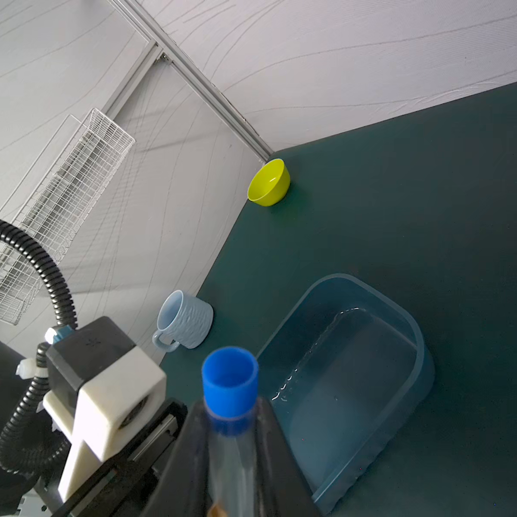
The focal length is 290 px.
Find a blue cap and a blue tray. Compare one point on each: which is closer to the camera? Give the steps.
Blue cap: pixel (229, 380), depth ≈ 8.1 cm
Blue tray: pixel (424, 357), depth ≈ 25.8 cm
Compare the depths: 8.1 < 25.8
Closer: blue cap
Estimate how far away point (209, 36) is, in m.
0.631
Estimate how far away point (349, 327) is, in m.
0.390
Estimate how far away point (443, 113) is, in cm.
46.4
